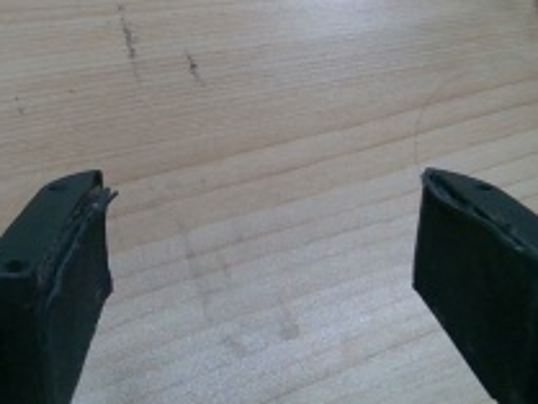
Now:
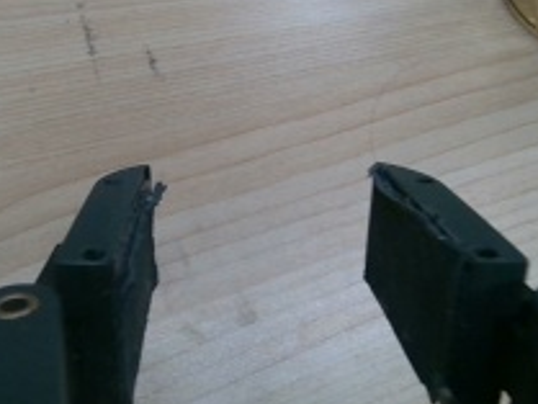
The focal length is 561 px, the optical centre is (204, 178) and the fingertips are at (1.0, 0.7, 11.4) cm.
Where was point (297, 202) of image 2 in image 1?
[340, 214]
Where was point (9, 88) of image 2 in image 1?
[49, 89]
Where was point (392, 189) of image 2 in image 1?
[450, 196]
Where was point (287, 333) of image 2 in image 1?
[330, 348]
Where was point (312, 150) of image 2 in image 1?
[356, 161]
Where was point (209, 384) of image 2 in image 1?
[251, 399]
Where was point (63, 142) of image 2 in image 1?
[103, 146]
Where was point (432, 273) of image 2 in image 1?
[504, 285]
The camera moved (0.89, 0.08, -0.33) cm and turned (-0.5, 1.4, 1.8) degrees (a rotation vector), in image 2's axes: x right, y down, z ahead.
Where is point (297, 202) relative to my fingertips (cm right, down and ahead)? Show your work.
Same point in image 1: (340, 214)
Lens distortion: small
With the camera's turn undone = (340, 214) rotated by (0.5, -1.4, -1.8) degrees = (326, 205)
Disparity in x = 326 - 297 = 29 px
Pixels from centre = 326 - 204 = 122 px
Depth = (focal length × move right - pixels from centre × move ahead) / disparity = (561 × 0.89 - 122 × (-0.33)) / 29 = (499.29 - (-40.26)) / 29 = 539.55 / 29 = 18.6 cm
Right of the camera = (x - centre x) × depth / focal length = (297 - 204) × 18.6 / 561 = 3.1 cm
Down from the camera = (y - centre y) × depth / focal length = (202 - 178) × 18.6 / 561 = 0.8 cm
From the fingertips = (right, down, depth) - fingertips = (3.1, 0.8, 18.6) - (1.0, 0.7, 11.4) = (2.1, 0.1, 7.2) cm
Is that point where the fingertips would close? no
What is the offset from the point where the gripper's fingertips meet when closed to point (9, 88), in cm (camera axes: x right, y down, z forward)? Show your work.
Same point in image 1: (49, 89)
Lens distortion: small
With the camera's turn undone = (49, 89) rotated by (0.5, -1.4, -1.8) degrees = (31, 88)
Disparity in x = 31 - 9 = 22 px
Pixels from centre = 31 - 204 = -173 px
Depth = (focal length × move right - pixels from centre × move ahead) / disparity = (561 × 0.89 - (-173) × (-0.33)) / 22 = (499.29 - 57.09) / 22 = 442.2 / 22 = 20.1 cm
Right of the camera = (x - centre x) × depth / focal length = (9 - 204) × 20.1 / 561 = -7.0 cm
Down from the camera = (y - centre y) × depth / focal length = (88 - 178) × 20.1 / 561 = -3.2 cm
From the fingertips = (right, down, depth) - fingertips = (-7.0, -3.2, 20.1) - (1.0, 0.7, 11.4) = (-8.0, -3.9, 8.7) cm
Is that point where the fingertips would close? no
